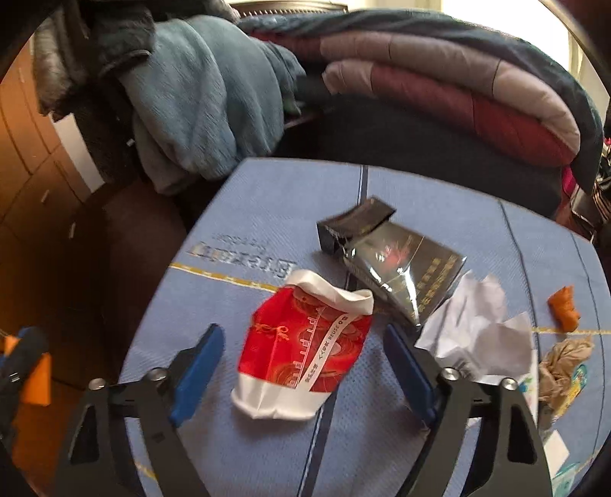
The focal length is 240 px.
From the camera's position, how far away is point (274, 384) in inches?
3.48

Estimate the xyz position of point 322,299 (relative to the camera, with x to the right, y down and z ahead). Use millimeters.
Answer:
(9, 16, 99)

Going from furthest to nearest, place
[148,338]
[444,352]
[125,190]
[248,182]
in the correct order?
[125,190] → [248,182] → [148,338] → [444,352]

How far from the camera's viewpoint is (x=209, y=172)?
12.23 inches

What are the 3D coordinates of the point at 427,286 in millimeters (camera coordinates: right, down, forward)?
(70, 13, 115)

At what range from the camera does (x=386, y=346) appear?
0.11m

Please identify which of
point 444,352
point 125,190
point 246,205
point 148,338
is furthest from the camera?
point 125,190

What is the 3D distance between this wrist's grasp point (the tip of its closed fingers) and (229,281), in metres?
0.06

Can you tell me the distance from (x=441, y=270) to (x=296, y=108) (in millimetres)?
505

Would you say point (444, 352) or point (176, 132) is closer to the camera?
point (444, 352)

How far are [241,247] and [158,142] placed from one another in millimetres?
263

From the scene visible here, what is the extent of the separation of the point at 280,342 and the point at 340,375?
0.04m

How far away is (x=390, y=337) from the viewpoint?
4.15 inches

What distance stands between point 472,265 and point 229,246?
0.628 ft

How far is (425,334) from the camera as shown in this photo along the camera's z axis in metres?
0.10

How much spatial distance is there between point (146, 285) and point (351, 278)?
3.189ft

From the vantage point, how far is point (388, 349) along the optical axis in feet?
0.35

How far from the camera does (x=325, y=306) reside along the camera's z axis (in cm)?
10.2

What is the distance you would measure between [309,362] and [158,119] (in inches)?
13.96

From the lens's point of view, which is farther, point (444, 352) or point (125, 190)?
point (125, 190)

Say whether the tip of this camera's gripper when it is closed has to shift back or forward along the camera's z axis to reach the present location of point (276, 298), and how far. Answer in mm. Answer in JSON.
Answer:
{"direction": "back", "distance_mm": 30}

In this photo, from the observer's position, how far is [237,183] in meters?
0.22

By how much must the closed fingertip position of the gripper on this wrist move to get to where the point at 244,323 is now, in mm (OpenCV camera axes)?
(-37, 1, 10)

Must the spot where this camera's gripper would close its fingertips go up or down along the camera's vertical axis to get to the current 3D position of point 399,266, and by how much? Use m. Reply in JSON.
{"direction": "up", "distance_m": 0.034}

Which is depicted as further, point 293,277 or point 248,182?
point 248,182

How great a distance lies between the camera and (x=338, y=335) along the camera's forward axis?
107 mm

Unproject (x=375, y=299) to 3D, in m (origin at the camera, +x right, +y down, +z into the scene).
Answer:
(0.042, 0.021, 0.130)
